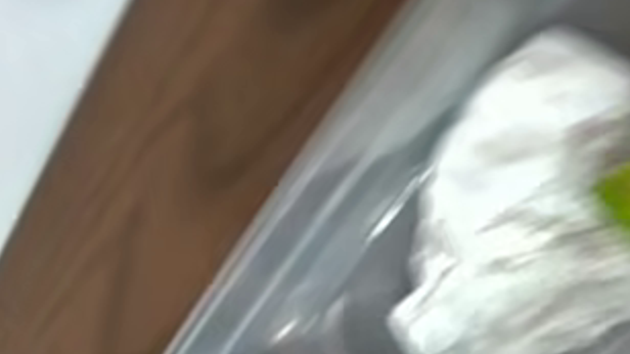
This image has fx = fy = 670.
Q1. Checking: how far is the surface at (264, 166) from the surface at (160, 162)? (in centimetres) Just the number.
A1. 6.3

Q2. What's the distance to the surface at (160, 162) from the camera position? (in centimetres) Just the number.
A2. 34.5

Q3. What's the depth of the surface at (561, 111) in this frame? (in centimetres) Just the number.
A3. 22.8

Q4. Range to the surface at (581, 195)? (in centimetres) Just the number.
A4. 23.0

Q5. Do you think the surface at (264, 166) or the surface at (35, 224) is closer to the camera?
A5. surface at (264, 166)

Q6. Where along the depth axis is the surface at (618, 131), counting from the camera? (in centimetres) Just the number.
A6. 21.8

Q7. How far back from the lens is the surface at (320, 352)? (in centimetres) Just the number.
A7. 30.0

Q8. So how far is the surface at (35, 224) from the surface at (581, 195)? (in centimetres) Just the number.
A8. 30.5

